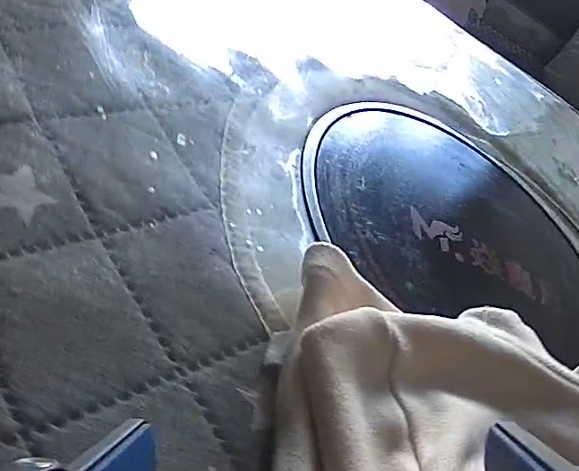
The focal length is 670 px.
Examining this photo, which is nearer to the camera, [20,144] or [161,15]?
[20,144]

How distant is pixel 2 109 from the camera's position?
22.7 centimetres

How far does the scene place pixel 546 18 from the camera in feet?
6.21

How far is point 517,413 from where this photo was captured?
0.25 meters

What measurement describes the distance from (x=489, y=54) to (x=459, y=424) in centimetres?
47.2

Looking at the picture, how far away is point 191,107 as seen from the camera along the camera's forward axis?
289mm

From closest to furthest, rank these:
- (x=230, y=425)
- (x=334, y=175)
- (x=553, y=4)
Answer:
1. (x=230, y=425)
2. (x=334, y=175)
3. (x=553, y=4)

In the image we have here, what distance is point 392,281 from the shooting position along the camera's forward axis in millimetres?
293

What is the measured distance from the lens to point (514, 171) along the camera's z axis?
45.4cm

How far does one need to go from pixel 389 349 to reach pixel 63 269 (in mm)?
110

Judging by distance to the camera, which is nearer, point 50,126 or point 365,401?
point 365,401

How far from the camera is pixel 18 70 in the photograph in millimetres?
245

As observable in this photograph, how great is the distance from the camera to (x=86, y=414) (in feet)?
0.56

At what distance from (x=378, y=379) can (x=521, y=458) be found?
9.9 centimetres

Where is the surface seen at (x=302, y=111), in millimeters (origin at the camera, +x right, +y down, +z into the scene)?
(6, -64, 341)

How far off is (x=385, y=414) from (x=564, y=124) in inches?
19.11

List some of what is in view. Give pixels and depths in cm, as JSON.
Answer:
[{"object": "round black plate", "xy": [453, 233], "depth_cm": 35.0}]

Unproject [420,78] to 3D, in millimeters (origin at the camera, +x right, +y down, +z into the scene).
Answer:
(92, -112, 459)
